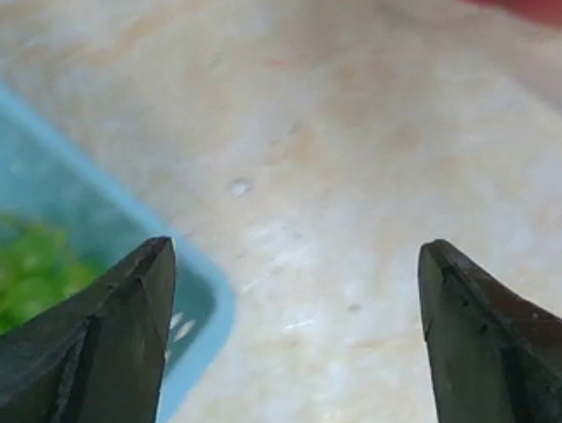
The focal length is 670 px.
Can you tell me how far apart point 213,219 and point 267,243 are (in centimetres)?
3.1

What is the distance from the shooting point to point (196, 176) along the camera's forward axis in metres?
0.33

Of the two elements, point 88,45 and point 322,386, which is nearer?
point 88,45

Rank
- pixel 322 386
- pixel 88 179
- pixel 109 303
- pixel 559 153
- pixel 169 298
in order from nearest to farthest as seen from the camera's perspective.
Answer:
pixel 109 303
pixel 169 298
pixel 88 179
pixel 322 386
pixel 559 153

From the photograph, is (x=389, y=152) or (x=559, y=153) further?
(x=559, y=153)

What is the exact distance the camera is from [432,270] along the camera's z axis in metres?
0.13

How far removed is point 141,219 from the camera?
0.24 meters

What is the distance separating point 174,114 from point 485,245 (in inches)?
7.73

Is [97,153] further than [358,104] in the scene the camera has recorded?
No

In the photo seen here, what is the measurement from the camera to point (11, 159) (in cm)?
29.5

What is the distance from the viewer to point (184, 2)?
329 mm

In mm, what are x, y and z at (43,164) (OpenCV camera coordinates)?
(-93, -19, 263)

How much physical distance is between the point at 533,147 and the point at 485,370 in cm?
34.3

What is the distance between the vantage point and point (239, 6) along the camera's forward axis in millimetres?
340

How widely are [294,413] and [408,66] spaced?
0.651 feet

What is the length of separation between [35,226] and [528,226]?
281mm

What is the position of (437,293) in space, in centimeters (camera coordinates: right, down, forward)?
(3.0, 1.5, 12.8)

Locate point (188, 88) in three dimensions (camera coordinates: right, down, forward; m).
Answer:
(-0.046, -0.061, 0.330)

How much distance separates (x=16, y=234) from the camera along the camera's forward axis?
0.976ft

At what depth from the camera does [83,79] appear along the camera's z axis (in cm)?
31.2

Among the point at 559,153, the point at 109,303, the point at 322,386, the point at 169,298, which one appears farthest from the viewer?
the point at 559,153

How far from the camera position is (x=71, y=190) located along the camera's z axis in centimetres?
27.0

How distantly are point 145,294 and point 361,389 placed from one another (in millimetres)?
261
